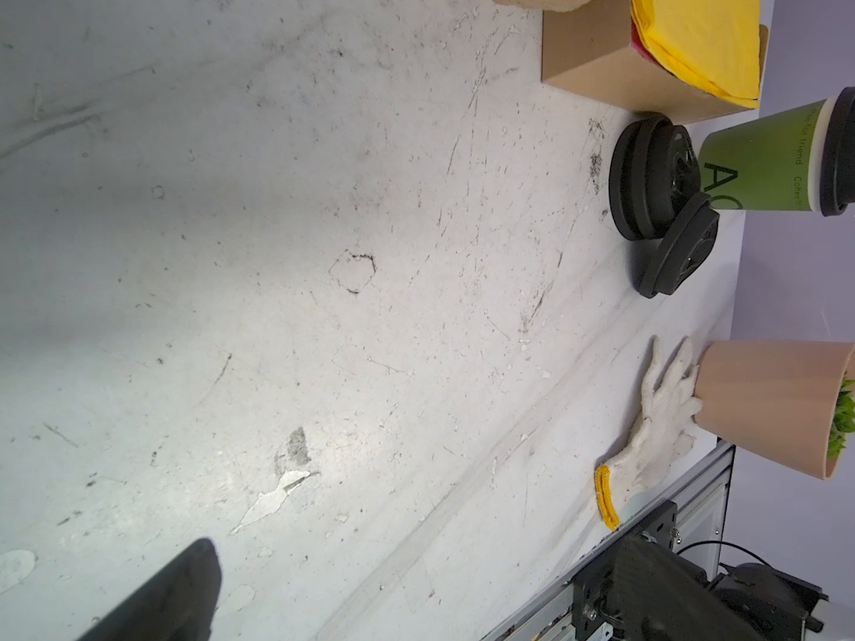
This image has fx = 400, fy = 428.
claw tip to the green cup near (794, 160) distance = 0.408 meters
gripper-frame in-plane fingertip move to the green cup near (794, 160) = right by 0.297 meters; up by 0.063 meters
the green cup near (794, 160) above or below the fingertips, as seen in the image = above
